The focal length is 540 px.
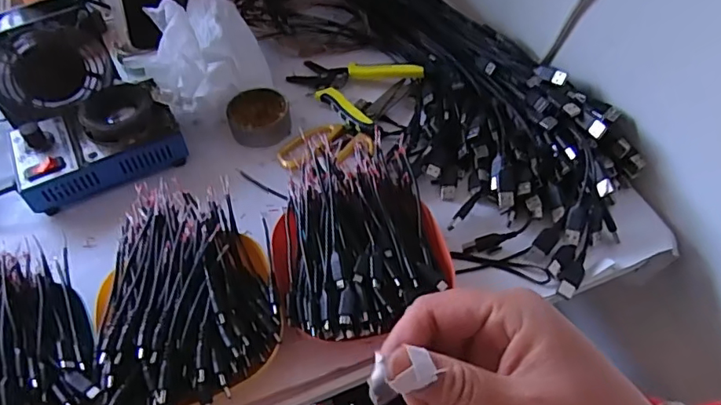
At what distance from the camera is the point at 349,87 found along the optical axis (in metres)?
0.606

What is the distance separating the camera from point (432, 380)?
21.9 centimetres

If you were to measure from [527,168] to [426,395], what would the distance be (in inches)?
12.31

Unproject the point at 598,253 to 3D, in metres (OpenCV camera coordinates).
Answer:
(0.204, 0.043, 0.463)

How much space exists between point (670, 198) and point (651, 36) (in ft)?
0.469

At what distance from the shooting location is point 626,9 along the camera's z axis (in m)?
0.454

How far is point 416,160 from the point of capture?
51.9 centimetres

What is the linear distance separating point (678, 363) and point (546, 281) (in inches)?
8.16

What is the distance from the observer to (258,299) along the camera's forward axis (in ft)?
1.333

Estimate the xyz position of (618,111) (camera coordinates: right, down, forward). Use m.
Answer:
(0.239, -0.085, 0.500)

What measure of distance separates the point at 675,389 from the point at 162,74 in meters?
0.619

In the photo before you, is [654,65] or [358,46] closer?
[654,65]

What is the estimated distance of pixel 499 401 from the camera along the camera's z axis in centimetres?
21.7

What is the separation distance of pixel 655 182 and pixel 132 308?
453 mm

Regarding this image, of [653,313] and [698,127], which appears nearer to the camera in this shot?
[698,127]

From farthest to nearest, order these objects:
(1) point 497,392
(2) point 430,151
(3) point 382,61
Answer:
(3) point 382,61 → (2) point 430,151 → (1) point 497,392

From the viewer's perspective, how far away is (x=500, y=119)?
517 millimetres

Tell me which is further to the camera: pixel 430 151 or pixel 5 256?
pixel 430 151

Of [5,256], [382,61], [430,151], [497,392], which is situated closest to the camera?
[497,392]

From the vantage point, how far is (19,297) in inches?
15.96

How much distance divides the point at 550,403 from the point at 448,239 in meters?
0.271

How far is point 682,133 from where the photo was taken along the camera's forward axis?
44.9cm

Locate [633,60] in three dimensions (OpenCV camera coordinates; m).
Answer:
(0.235, -0.122, 0.466)
